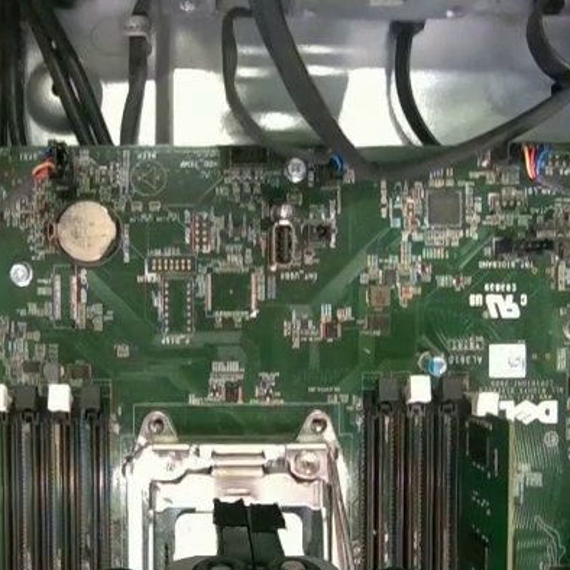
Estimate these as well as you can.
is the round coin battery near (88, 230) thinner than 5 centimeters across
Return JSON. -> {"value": true}
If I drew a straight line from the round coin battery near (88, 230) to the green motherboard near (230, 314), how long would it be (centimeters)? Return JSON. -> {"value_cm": 5.6}
